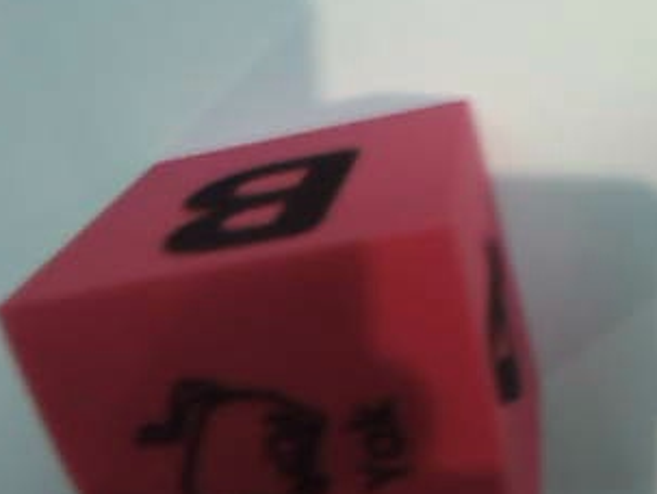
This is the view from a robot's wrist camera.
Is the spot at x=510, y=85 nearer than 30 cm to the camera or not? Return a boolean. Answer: True
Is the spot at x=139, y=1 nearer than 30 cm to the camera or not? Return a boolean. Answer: True
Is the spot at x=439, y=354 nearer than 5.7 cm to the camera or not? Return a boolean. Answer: False
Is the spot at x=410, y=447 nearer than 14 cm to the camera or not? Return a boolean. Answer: True
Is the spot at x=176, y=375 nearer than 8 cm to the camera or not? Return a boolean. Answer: False
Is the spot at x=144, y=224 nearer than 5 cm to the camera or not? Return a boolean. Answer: False
